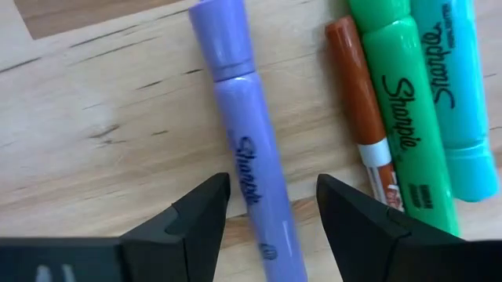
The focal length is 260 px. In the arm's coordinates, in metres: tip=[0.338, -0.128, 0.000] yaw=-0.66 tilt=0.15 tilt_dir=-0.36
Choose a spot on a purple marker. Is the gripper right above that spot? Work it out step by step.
Purple marker: pixel (216, 15)
Spot straight below the gripper: (276, 187)
Gap right in the image ≈ -0.022 m
Gap up in the image ≈ 0.064 m
Image right, in the arm's axes = (cos(yaw), sin(yaw)) = (cos(-0.66), sin(-0.66)) = (0.790, -0.613)
Image up, in the arm's axes = (-sin(yaw), cos(yaw)) = (0.613, 0.790)
Move = gap right × image right + gap up × image up = -0.022 × (0.790, -0.613) + 0.064 × (0.613, 0.790) = (0.022, 0.064) m
Goal = tip + move = (0.338, -0.128) + (0.022, 0.064) = (0.360, -0.064) m
Length of the move = √(0.022² + 0.064²) = 0.068 m
Lined up (within 0.02 m)? 0.068 ≥ 0.02, so no
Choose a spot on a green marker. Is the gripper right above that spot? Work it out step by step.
Green marker: pixel (384, 19)
Spot straight below the gripper: (276, 187)
Gap right in the image ≈ 0.029 m
Gap up in the image ≈ 0.063 m
Image right, in the arm's axes = (cos(yaw), sin(yaw)) = (cos(-0.66), sin(-0.66)) = (0.790, -0.613)
Image up, in the arm's axes = (-sin(yaw), cos(yaw)) = (0.613, 0.790)
Move = gap right × image right + gap up × image up = 0.029 × (0.790, -0.613) + 0.063 × (0.613, 0.790) = (0.062, 0.032) m
Goal = tip + move = (0.338, -0.128) + (0.062, 0.032) = (0.400, -0.096) m
Length of the move = √(0.062² + 0.032²) = 0.070 m
Lined up (within 0.02 m)? 0.070 ≥ 0.02, so no
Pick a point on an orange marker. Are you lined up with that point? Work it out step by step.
Orange marker: pixel (347, 54)
Spot straight below the gripper: (276, 187)
Gap right in the image ≈ 0.020 m
Gap up in the image ≈ 0.054 m
Image right, in the arm's axes = (cos(yaw), sin(yaw)) = (cos(-0.66), sin(-0.66)) = (0.790, -0.613)
Image up, in the arm's axes = (-sin(yaw), cos(yaw)) = (0.613, 0.790)
Move = gap right × image right + gap up × image up = 0.020 × (0.790, -0.613) + 0.054 × (0.613, 0.790) = (0.049, 0.030) m
Goal = tip + move = (0.338, -0.128) + (0.049, 0.030) = (0.387, -0.098) m
Length of the move = √(0.049² + 0.030²) = 0.057 m
Lined up (within 0.02 m)? 0.057 ≥ 0.02, so no
